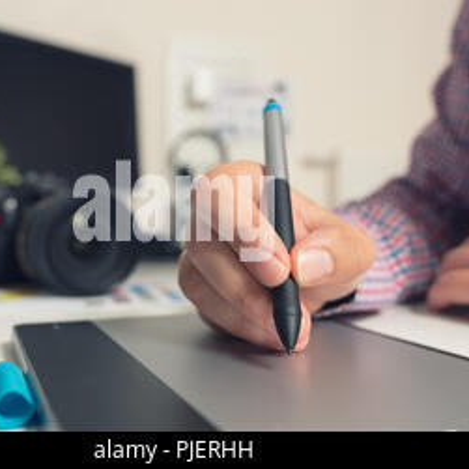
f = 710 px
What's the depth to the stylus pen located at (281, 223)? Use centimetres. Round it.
42cm
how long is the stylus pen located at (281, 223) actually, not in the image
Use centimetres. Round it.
15cm
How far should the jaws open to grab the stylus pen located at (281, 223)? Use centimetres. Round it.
1cm
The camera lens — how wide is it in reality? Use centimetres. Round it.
10cm
